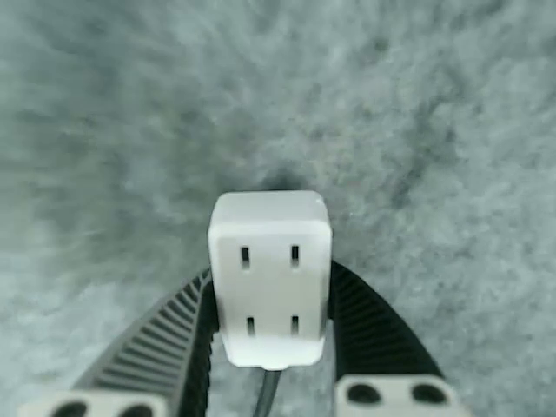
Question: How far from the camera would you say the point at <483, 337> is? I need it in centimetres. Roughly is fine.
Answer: approximately 14 cm

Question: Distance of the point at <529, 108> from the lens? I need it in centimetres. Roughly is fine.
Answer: approximately 11 cm

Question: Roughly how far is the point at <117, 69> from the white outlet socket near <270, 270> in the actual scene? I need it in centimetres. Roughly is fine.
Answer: approximately 7 cm

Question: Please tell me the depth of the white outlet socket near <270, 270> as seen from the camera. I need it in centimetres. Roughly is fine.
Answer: approximately 10 cm

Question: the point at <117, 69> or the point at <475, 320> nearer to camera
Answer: the point at <117, 69>

